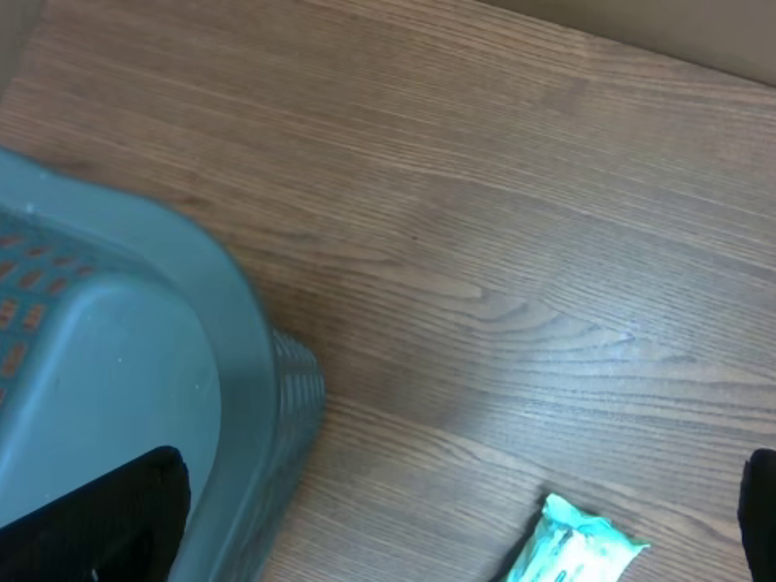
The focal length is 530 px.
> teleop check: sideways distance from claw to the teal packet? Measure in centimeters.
right 9.0
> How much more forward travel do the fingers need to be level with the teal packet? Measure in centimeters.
19.2
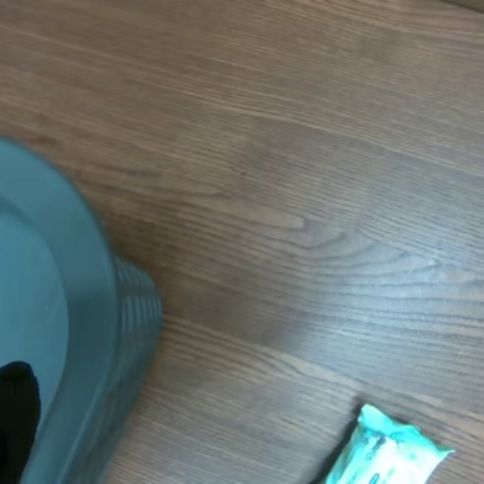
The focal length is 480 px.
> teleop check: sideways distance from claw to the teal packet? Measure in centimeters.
right 9.0
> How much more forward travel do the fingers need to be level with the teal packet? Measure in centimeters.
19.2
